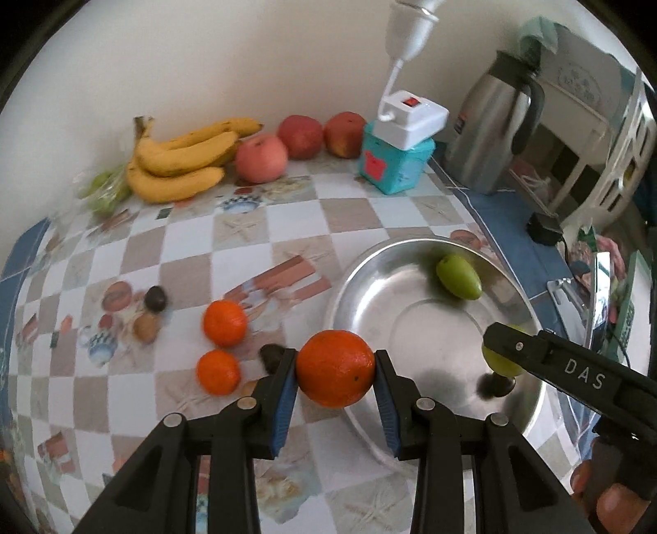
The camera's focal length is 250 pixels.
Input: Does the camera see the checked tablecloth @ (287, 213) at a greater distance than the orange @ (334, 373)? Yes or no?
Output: Yes.
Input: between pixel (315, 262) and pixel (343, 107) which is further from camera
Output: Pixel (343, 107).
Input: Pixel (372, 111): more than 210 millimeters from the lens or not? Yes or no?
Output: Yes.
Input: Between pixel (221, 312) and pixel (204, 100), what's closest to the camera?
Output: Pixel (221, 312).
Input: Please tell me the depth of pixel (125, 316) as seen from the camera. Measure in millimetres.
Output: 206 millimeters.
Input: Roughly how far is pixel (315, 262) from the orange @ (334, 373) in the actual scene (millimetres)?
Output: 174 millimeters.
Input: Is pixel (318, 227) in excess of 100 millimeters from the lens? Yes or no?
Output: Yes.
